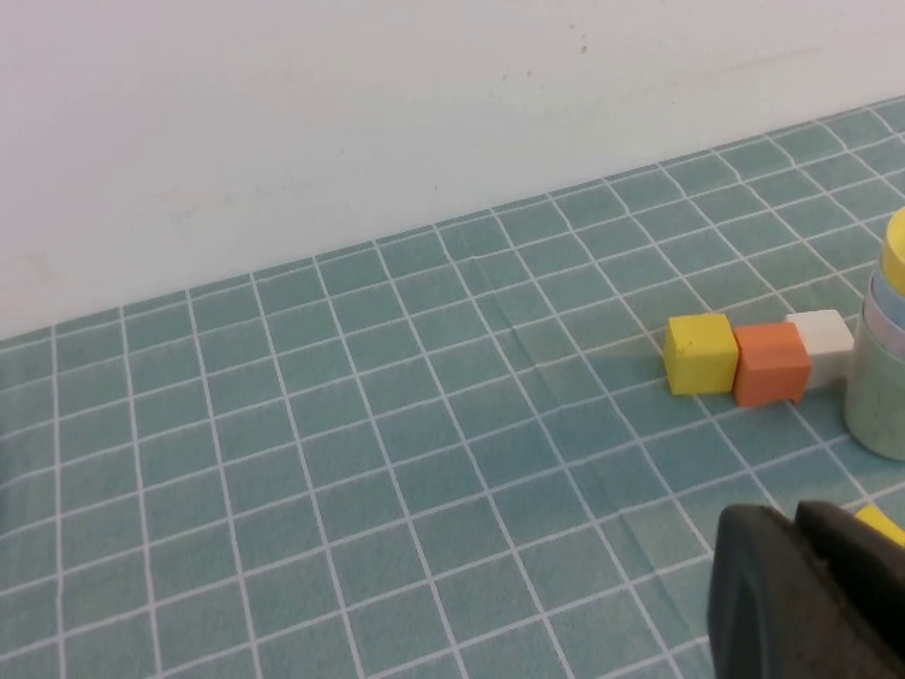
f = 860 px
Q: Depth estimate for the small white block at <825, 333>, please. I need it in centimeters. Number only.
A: 52.6
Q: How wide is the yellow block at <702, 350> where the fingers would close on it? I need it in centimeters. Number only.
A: 4.2
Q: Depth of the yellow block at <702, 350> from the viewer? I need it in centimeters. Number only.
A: 51.3
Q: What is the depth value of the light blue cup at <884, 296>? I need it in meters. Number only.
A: 0.433
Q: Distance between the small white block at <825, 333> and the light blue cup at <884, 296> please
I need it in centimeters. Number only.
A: 9.5
